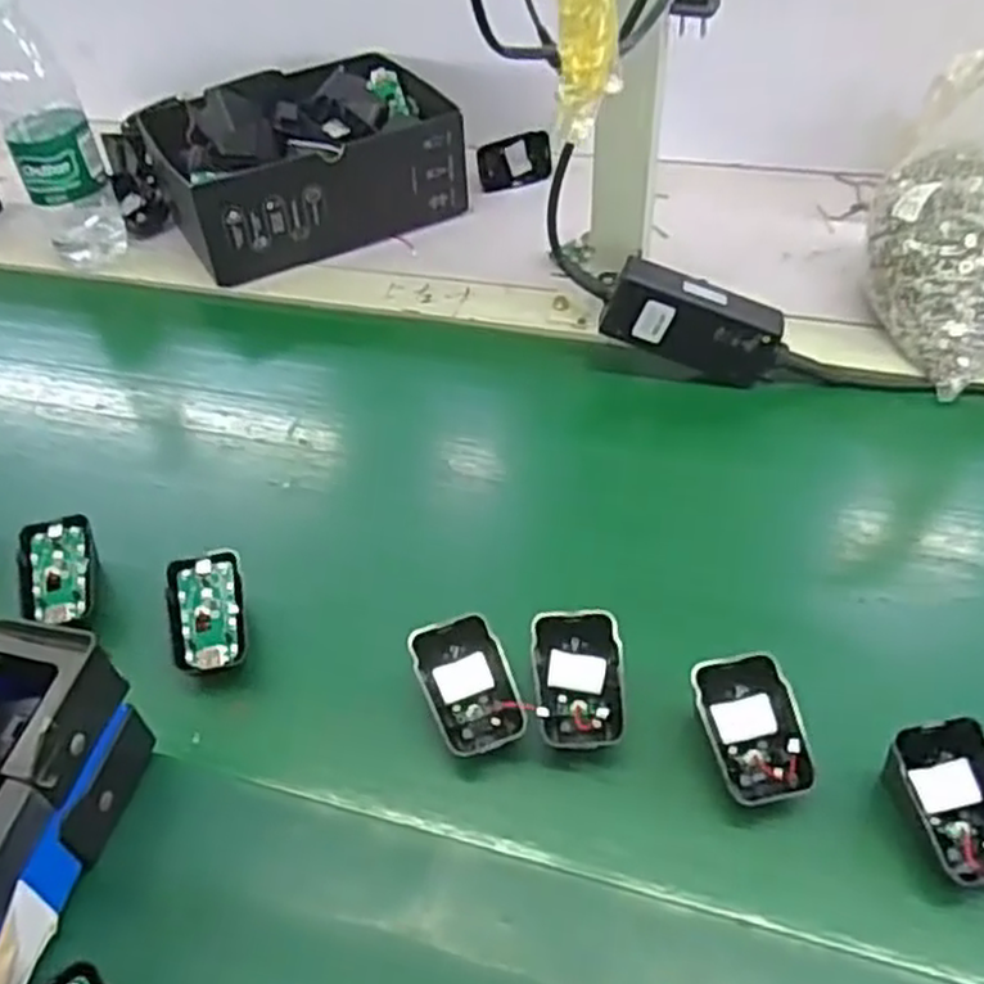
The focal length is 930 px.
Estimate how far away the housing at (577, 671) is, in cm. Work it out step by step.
Edges: (576, 610), (579, 750)
Actual size ≈ 7.2 cm
Apparent size = √((579 - 576)² + (750 - 610)²) = 140 px
Distance = focal length · actual size / apparent size = 930 · 7.2 / 140 = 47.8 cm
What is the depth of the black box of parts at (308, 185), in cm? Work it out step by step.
Edges: (168, 206), (462, 115)
Actual size ≈ 27.5 cm
Apparent size = √((462 - 168)² + (206 - 115)²) = 308 px
Distance = focal length · actual size / apparent size = 930 · 27.5 / 308 = 83.0 cm
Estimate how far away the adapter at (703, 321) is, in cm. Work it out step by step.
Edges: (611, 292), (776, 357)
Actual size ≈ 12.1 cm
Apparent size = √((776 - 611)² + (357 - 292)²) = 177 px
Distance = focal length · actual size / apparent size = 930 · 12.1 / 177 = 63.6 cm
